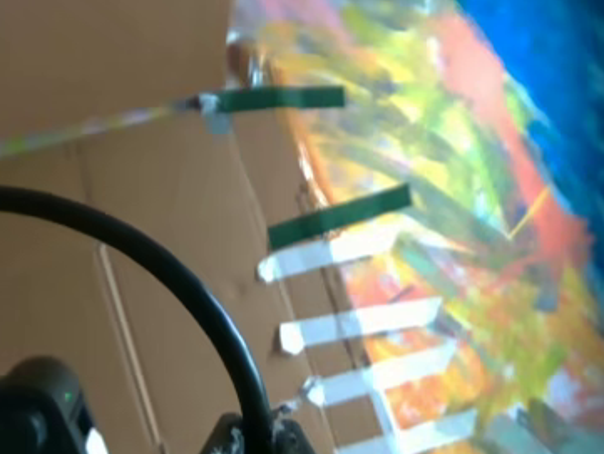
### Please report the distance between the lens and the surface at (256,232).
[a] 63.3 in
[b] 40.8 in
b

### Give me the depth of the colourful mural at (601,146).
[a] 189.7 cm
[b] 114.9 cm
b

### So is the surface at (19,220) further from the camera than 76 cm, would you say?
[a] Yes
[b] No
a

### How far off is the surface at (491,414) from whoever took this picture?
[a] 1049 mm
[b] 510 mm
a

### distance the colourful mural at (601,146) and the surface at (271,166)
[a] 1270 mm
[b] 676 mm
b

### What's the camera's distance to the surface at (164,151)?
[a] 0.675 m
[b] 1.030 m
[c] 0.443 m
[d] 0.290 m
b

